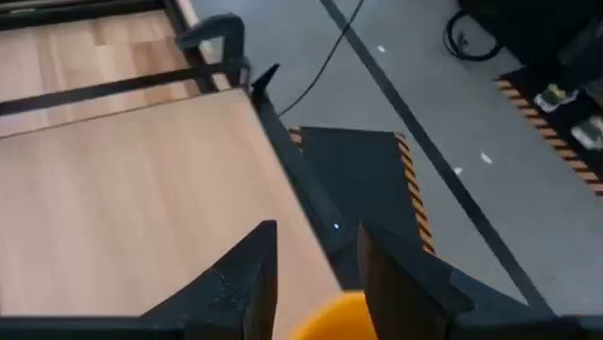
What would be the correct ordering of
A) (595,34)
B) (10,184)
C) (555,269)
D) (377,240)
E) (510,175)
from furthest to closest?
(595,34) > (510,175) > (555,269) > (10,184) > (377,240)

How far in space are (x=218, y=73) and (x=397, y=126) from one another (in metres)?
1.54

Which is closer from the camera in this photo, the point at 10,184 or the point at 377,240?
the point at 377,240

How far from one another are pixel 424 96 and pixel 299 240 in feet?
5.77

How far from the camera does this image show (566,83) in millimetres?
2121

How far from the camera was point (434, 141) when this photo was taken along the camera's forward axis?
1.74m

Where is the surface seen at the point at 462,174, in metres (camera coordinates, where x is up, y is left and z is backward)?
(-0.018, -0.683, -1.678)

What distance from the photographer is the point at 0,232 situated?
23.7 centimetres

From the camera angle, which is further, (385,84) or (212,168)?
(385,84)

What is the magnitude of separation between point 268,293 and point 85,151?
0.25 meters

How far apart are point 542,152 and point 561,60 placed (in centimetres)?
74.8

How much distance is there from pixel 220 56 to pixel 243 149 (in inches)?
12.47

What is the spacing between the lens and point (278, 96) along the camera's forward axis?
172.7cm

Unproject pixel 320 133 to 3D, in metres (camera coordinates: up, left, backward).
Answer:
(0.153, -0.076, -1.637)

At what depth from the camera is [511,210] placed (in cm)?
163.1

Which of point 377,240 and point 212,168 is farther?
point 212,168

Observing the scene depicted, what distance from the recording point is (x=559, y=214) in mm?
1667

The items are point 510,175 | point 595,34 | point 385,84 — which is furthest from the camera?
point 595,34

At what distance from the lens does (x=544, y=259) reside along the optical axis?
5.042ft

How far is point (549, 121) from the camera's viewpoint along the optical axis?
1.96m

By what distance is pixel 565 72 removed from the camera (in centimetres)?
219.1

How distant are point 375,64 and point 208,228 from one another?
1.83m

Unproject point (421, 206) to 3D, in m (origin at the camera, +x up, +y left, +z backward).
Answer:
(-0.143, -0.470, -1.544)
